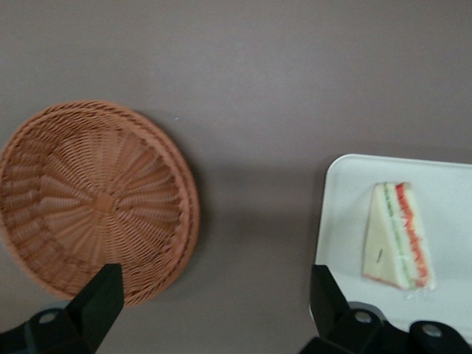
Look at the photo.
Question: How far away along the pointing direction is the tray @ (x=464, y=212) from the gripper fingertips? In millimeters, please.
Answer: That'd be 279 mm.

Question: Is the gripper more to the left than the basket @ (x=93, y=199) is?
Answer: Nope

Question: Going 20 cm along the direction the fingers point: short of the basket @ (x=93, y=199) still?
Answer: Yep

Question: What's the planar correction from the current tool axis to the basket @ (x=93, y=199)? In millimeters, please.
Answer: Go 208 mm to the left and 48 mm down.

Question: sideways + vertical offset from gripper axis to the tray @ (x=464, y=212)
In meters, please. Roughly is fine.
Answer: In the gripper's own frame, pointing the fingers straight at the tray @ (x=464, y=212) calls for a shift of 0.33 m to the right and 0.06 m down.

